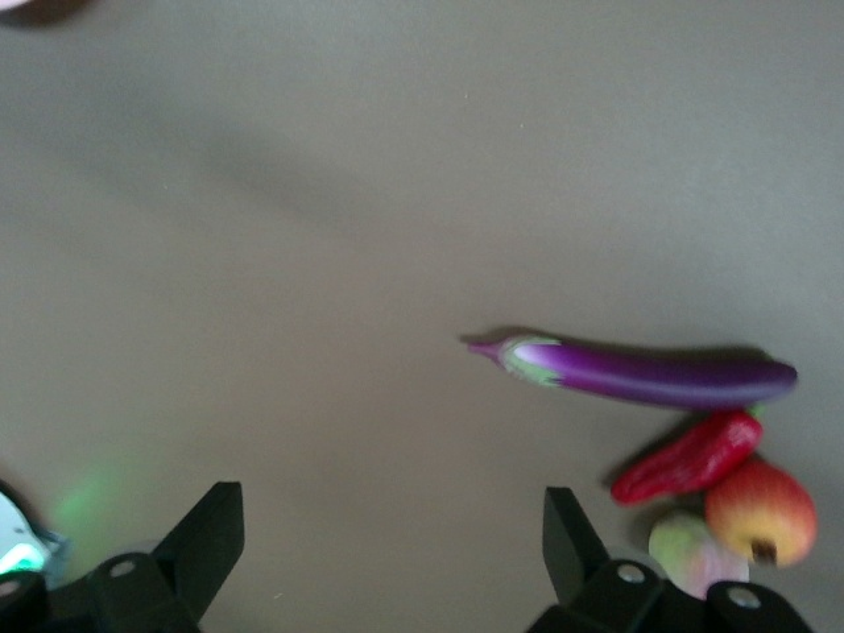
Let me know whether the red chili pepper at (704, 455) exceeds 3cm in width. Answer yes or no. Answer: yes
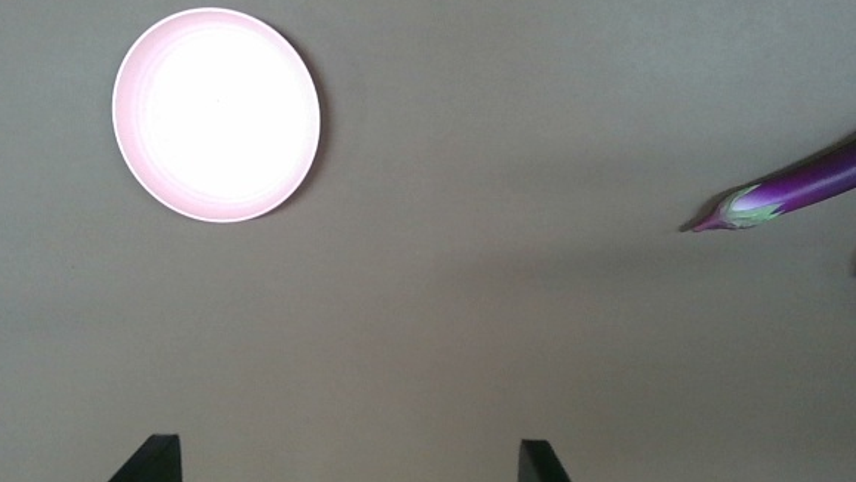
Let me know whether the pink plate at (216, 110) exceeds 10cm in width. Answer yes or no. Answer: yes
